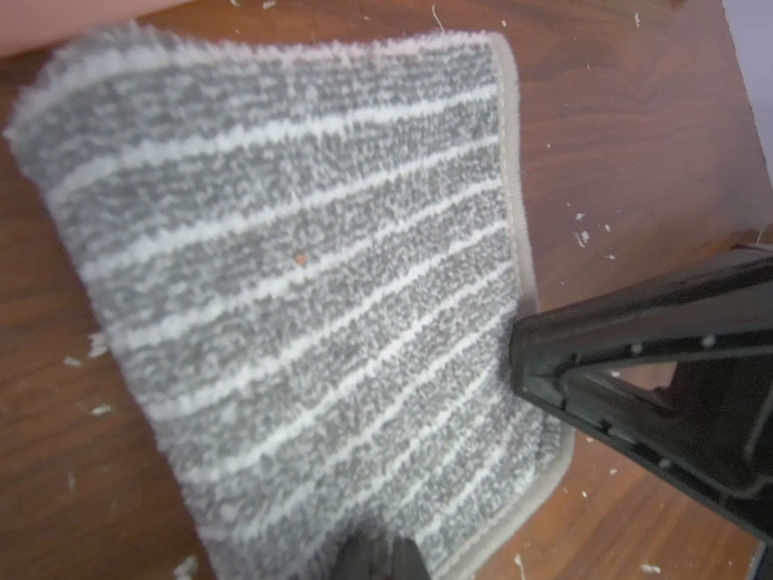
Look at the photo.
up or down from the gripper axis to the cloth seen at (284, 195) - up
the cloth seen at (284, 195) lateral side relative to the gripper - left
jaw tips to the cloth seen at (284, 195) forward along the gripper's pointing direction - 25 mm
